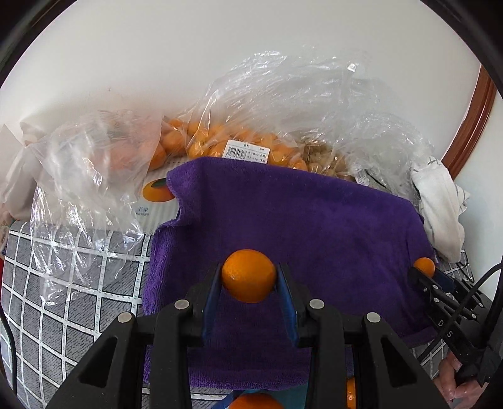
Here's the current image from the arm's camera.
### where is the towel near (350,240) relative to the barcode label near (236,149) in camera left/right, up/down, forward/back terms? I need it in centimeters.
13.6 cm right, then 11.4 cm down, then 2.8 cm back

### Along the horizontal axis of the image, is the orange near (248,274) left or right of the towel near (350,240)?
left

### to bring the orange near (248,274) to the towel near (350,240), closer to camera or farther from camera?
farther

